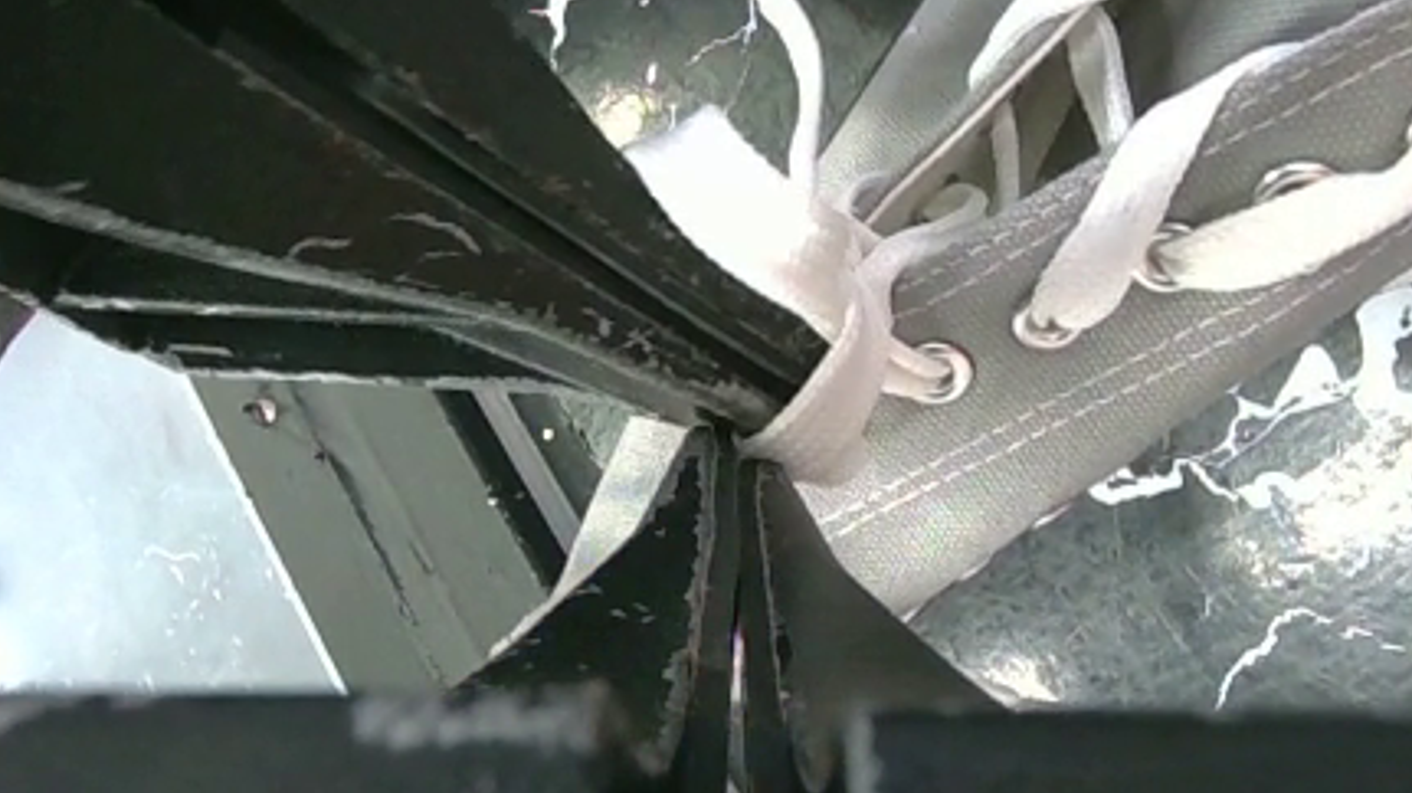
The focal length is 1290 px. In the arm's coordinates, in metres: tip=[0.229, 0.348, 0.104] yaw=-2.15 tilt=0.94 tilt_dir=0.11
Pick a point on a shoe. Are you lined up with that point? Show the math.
Shoe: at (1181, 4)
Going straight down, the gripper lands at: (887, 427)
Offset right in the picture ≈ 0.027 m
Offset up in the picture ≈ 0.054 m
Picture right, in the arm's axes = (cos(yaw), sin(yaw)) = (cos(-2.15), sin(-2.15)) = (-0.547, -0.837)
Picture up, in the arm's axes = (-sin(yaw), cos(yaw)) = (0.837, -0.547)
Move = offset right × picture right + offset up × picture up = 0.027 × (-0.547, -0.837) + 0.054 × (0.837, -0.547) = (0.030, -0.052) m
New position = tip + move = (0.229, 0.348) + (0.030, -0.052) = (0.259, 0.296) m
Length of the move = √(0.030² + (-0.052)²) = 0.060 m
Lined up (within 0.02 m)? 0.060 ≥ 0.02, so no
